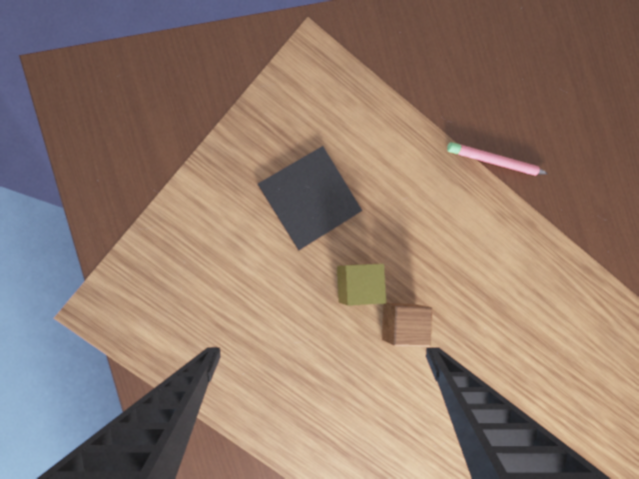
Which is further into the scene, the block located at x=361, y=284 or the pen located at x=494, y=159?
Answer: The pen.
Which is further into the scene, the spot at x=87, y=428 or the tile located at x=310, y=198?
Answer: The spot at x=87, y=428.
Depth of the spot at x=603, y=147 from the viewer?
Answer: 52.9 centimetres.
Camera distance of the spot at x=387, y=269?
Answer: 46.6 centimetres.
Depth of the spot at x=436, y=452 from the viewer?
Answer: 46.3 centimetres.
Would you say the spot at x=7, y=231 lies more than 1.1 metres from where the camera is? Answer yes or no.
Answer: No.
